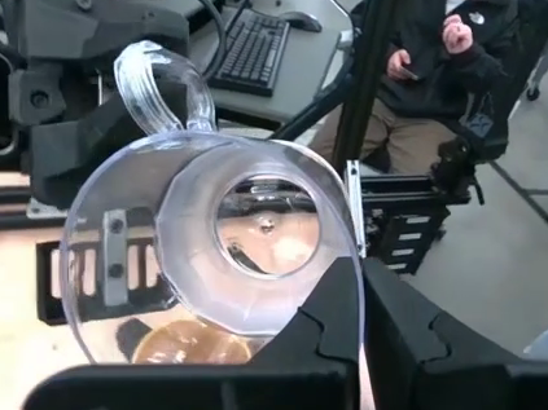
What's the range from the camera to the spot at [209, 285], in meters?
0.146
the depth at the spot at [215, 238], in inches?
5.8
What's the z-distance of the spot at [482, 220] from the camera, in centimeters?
217.6
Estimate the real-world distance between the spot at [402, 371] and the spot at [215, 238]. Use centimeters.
9.4
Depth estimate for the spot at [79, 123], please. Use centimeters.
17.2
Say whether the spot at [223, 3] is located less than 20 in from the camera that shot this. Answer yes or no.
No
